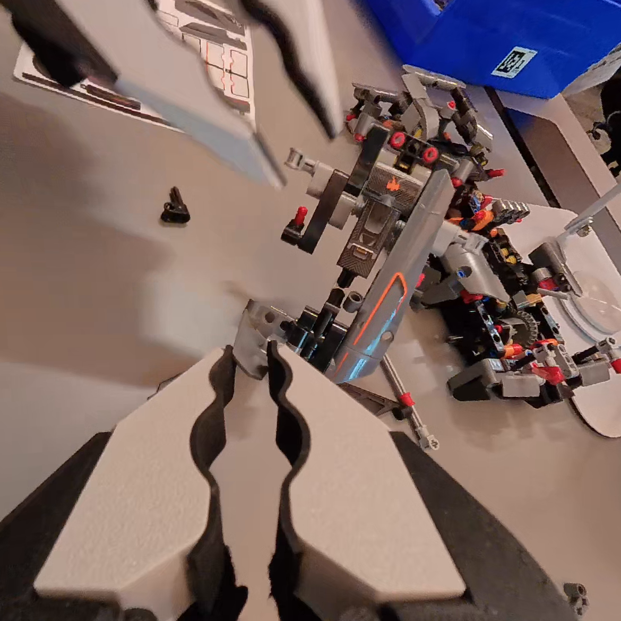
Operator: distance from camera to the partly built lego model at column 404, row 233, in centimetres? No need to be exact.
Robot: About 21 cm from the camera.
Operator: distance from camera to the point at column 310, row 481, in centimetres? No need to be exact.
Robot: About 8 cm from the camera.
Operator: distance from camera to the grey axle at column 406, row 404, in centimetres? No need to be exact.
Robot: About 26 cm from the camera.
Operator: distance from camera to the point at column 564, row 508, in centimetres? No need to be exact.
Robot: About 28 cm from the camera.
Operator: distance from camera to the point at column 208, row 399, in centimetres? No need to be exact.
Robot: About 10 cm from the camera.
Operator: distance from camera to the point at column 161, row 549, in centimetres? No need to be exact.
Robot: About 6 cm from the camera.
